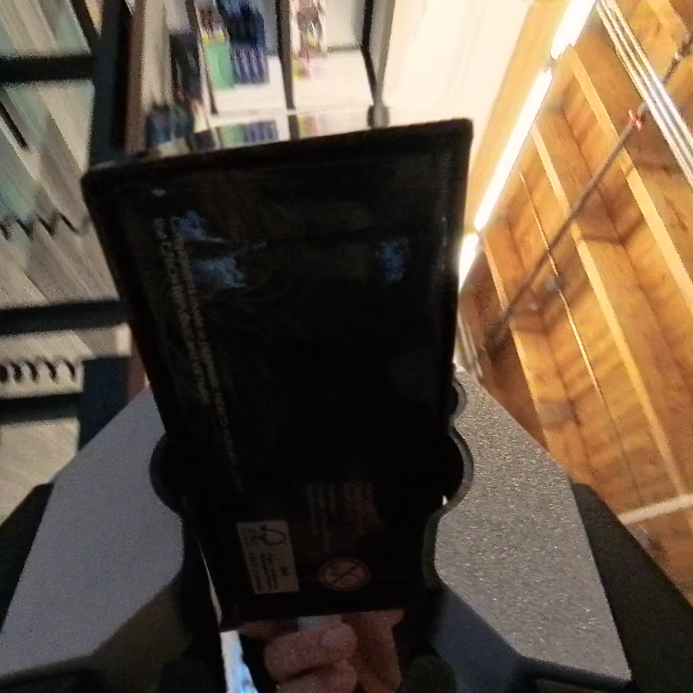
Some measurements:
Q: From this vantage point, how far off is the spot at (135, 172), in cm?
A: about 7.7 cm
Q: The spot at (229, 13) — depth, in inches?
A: about 128.2 in
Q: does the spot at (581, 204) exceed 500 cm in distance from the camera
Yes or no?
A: no
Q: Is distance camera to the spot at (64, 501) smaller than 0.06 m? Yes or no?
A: no
